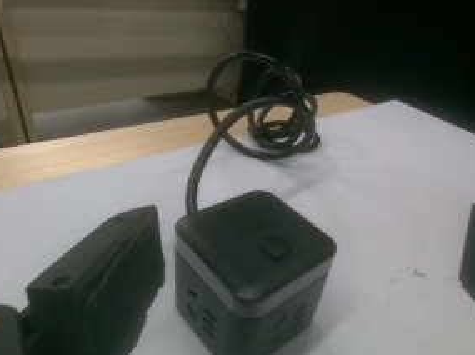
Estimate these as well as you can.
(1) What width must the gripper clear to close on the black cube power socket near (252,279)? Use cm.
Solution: 8.0
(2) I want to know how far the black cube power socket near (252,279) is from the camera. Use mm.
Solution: 147
